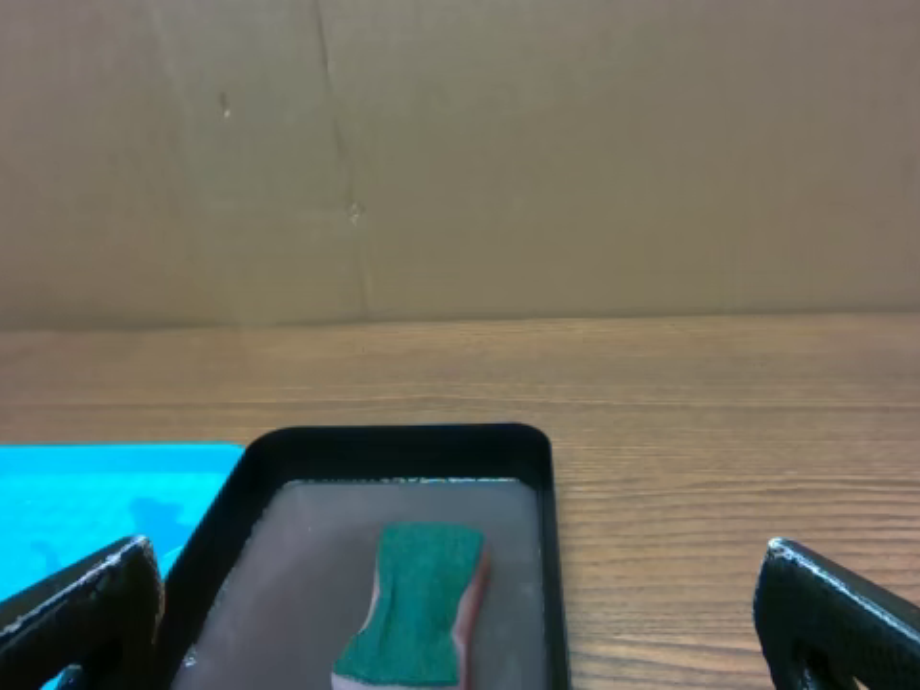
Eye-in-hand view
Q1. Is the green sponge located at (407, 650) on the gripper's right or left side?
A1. left

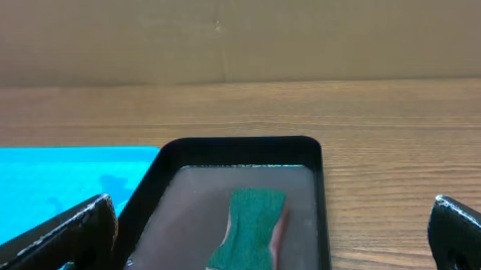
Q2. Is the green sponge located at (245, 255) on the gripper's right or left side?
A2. left

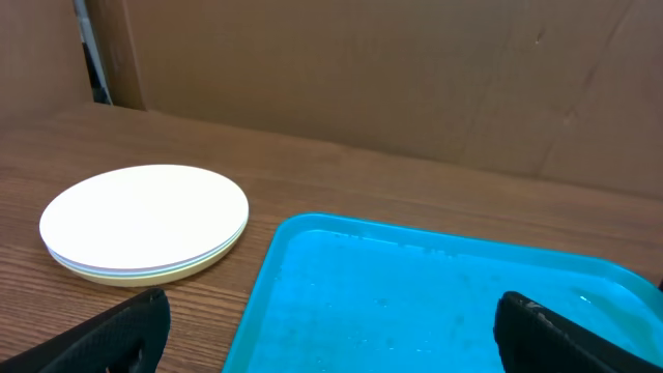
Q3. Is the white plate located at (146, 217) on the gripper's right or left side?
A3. left

